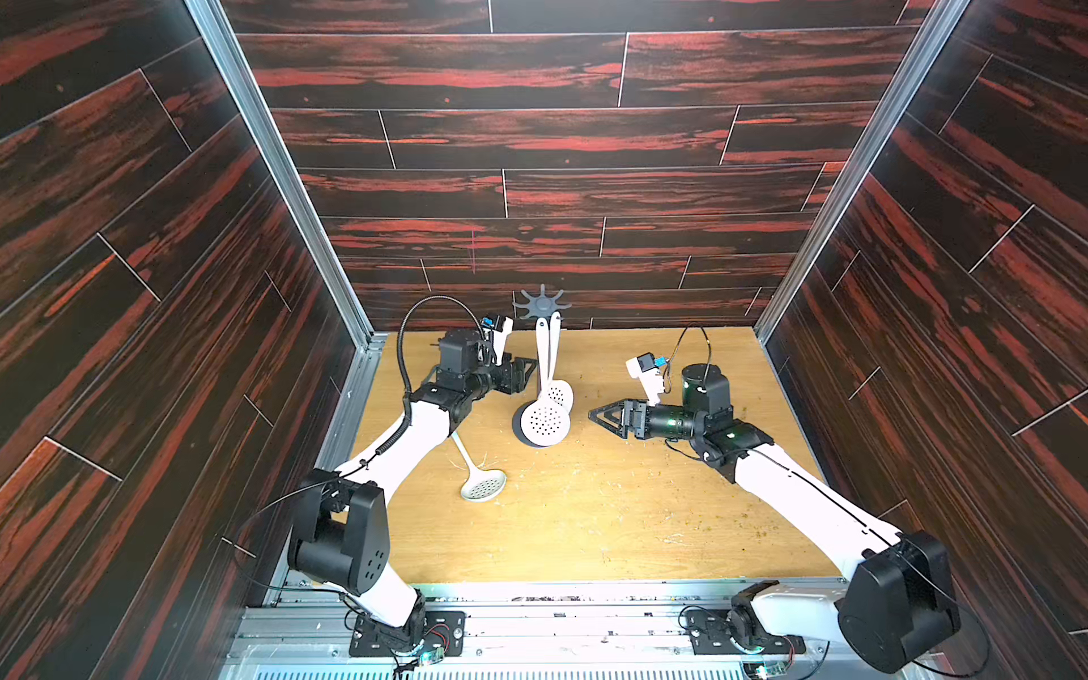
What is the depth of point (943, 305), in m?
0.688
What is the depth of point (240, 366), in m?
0.781
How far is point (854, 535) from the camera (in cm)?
44.5
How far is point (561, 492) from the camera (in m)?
0.925
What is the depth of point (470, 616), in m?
0.779
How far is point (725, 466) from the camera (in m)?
0.594
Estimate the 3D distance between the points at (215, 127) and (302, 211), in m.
0.212
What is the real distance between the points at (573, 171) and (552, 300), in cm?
33.1
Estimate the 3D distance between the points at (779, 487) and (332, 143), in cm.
99.5
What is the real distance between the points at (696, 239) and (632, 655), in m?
0.888
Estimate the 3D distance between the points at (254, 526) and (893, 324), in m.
1.274
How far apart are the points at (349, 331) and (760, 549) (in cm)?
117.0
